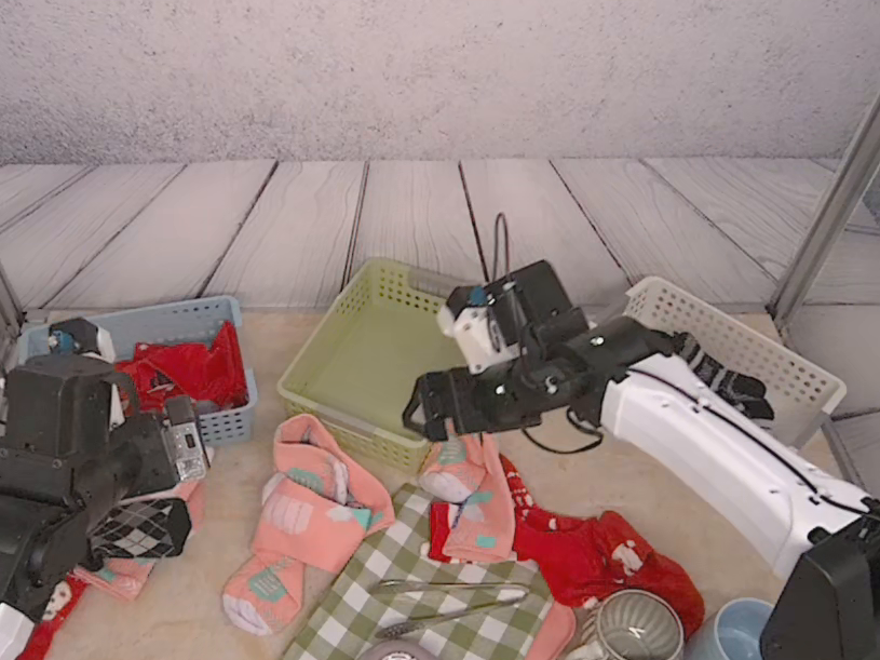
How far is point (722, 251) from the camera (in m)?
1.20
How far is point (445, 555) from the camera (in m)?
0.95
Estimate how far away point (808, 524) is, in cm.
49.5
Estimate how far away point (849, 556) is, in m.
0.47
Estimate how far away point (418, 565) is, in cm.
95.7
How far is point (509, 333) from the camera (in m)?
0.71
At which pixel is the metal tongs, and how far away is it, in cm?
(486, 595), 93.2 cm
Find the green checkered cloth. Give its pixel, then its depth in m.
(482, 618), 0.914 m
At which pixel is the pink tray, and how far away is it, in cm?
(553, 642), 89.5 cm
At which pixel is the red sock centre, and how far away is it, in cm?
(578, 565), 91.6 cm
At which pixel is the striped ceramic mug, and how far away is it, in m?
(632, 641), 0.900 m
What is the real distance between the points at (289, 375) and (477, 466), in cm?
26.7
